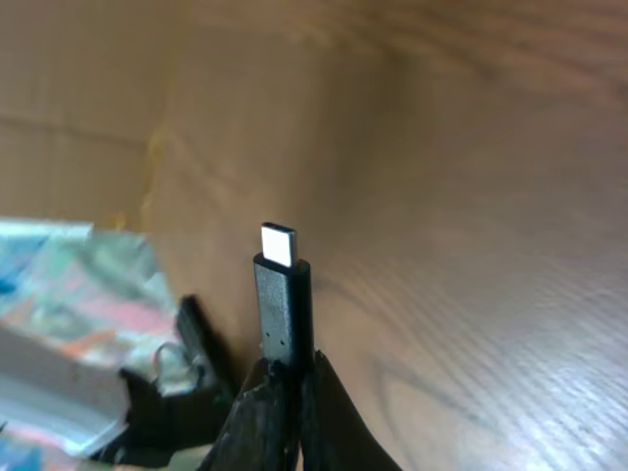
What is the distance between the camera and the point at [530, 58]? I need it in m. approximately 0.249 meters
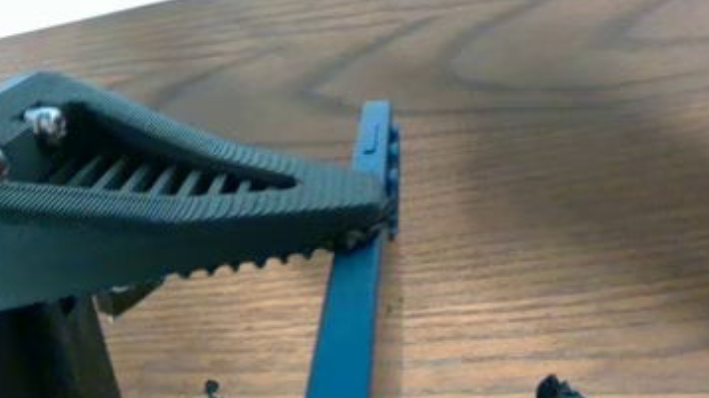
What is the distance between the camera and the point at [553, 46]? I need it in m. approximately 0.406 meters
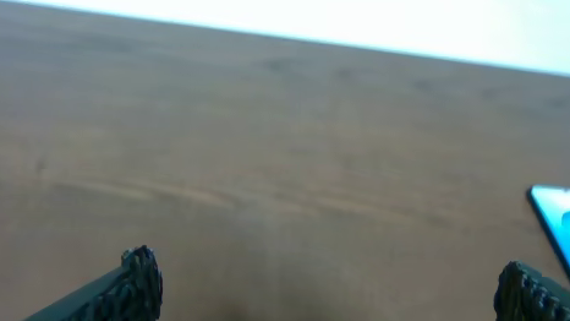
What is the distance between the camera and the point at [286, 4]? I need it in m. approximately 0.565 meters
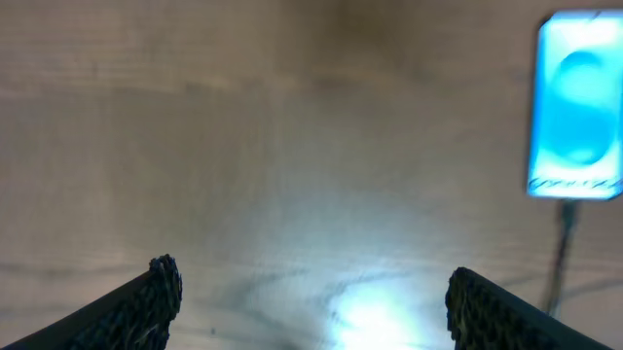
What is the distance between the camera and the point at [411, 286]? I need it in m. approximately 0.306 meters
